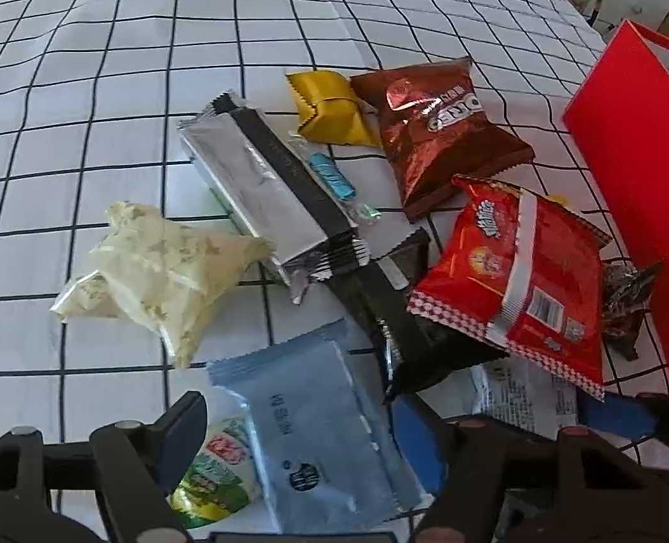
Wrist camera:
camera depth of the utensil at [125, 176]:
no utensil in this image
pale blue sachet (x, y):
[319, 437]
